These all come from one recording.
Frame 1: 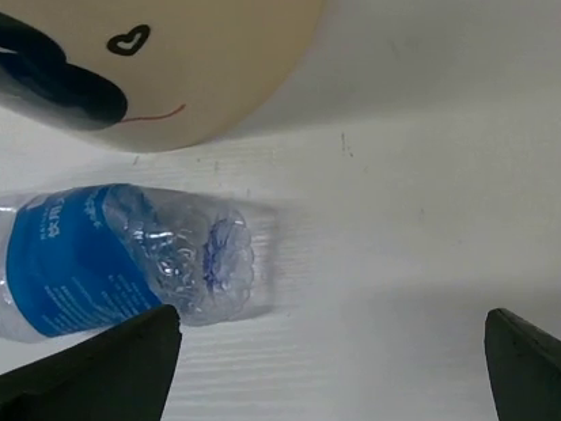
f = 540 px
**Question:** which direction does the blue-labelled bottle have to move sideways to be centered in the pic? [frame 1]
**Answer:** Right.

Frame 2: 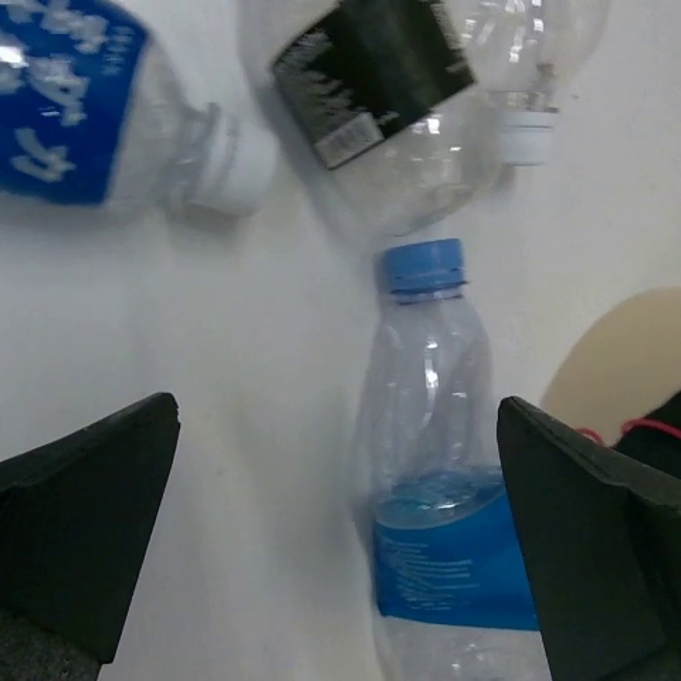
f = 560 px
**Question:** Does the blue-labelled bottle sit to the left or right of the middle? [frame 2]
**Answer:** Right.

